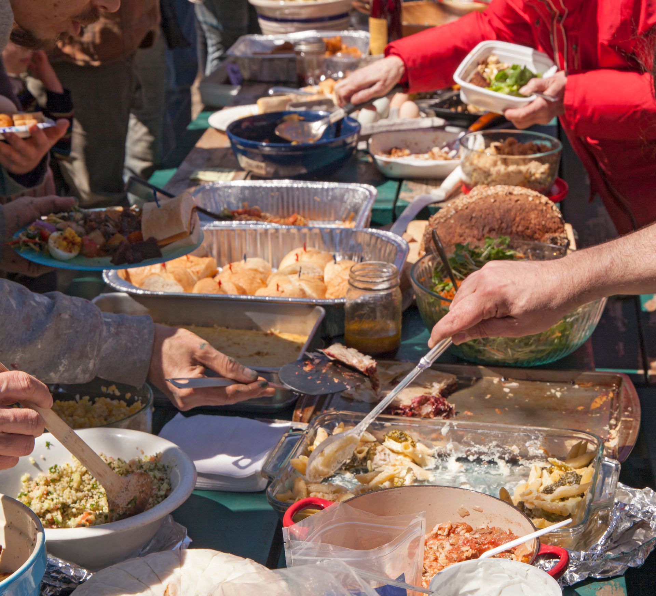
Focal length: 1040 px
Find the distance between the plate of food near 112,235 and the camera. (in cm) About 121 centimetres
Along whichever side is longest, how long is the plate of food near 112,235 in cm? About 22 centimetres
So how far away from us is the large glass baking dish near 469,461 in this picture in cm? About 98 centimetres
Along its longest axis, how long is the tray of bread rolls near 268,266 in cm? About 38 centimetres
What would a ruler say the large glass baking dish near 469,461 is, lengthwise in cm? About 32 centimetres
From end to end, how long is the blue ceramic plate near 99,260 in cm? About 20 centimetres
